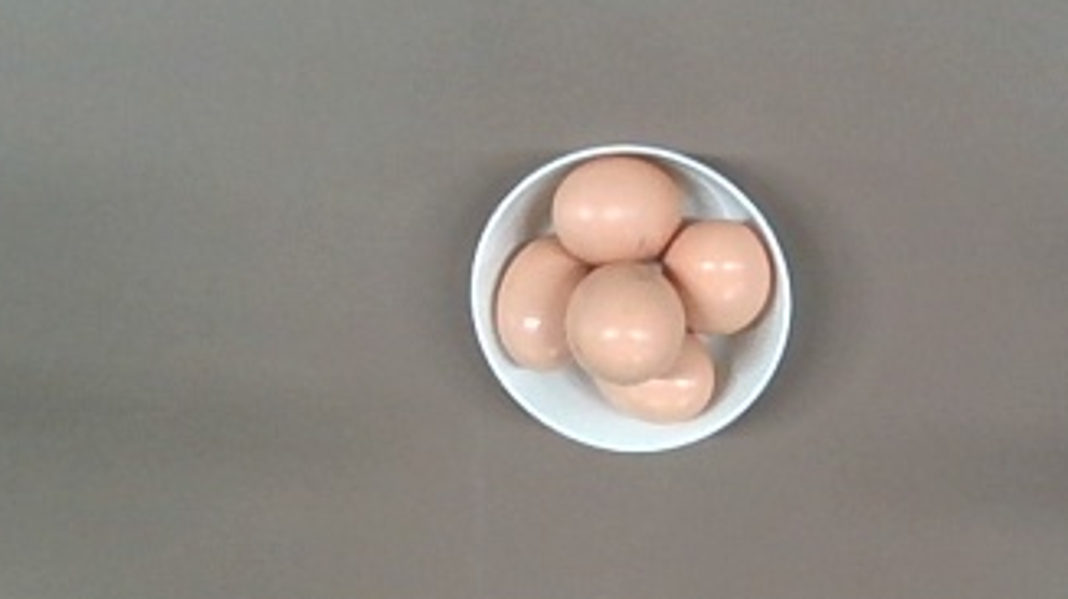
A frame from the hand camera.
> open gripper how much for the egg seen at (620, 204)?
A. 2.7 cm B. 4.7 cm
B. 4.7 cm
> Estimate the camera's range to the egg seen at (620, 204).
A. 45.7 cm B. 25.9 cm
A. 45.7 cm
